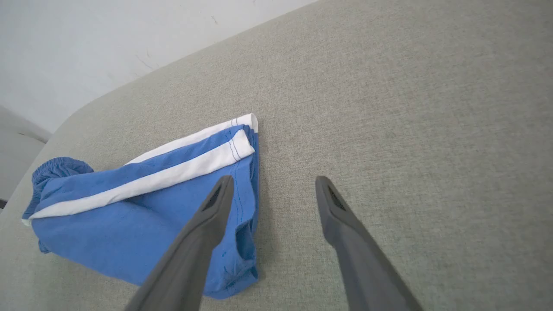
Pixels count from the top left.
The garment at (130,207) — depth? Estimated at 18.7 centimeters.
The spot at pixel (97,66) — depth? Estimated at 63.3 centimeters.
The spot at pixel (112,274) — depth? Estimated at 16.6 centimeters.
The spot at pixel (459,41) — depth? Estimated at 18.0 centimeters.
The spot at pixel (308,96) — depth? Estimated at 20.6 centimeters.
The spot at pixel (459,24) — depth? Estimated at 19.1 centimeters.
